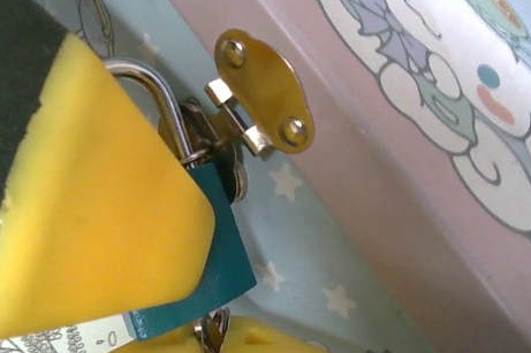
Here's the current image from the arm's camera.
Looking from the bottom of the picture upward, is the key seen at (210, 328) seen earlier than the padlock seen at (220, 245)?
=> yes
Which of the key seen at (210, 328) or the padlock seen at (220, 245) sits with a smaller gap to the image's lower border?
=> the key
